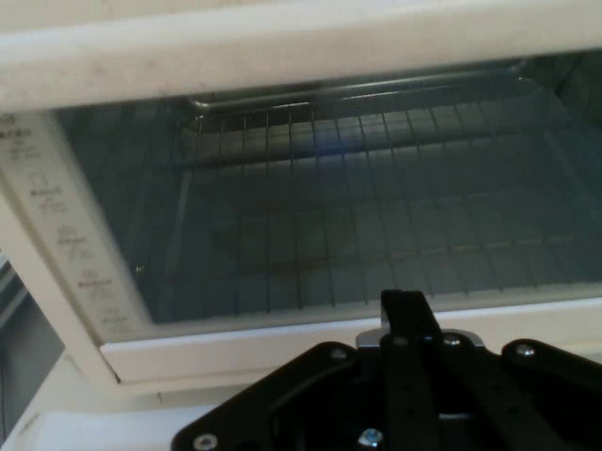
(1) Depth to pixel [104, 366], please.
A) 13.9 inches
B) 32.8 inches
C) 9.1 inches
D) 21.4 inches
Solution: A
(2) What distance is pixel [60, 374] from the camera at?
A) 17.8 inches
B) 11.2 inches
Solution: A
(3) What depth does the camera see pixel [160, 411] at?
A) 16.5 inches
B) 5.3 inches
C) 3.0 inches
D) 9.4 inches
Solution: A
